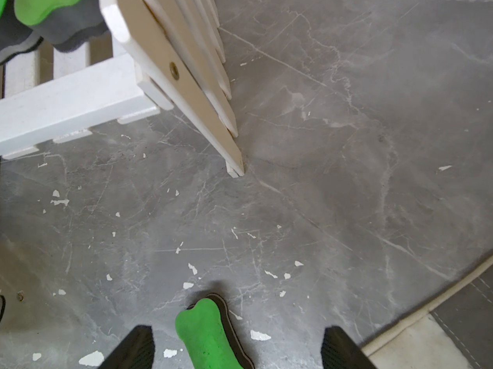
Is the green eraser @ 213,347 beyond where the jaws end up after a 30 millimetres advance along their pointing direction?
A: Yes
B: No
A
I need to point straight at the green eraser @ 213,347. How much left/right, how much up/down?
A: 15 millimetres to the left, 99 millimetres up
B: 15 millimetres to the left, 99 millimetres down
B
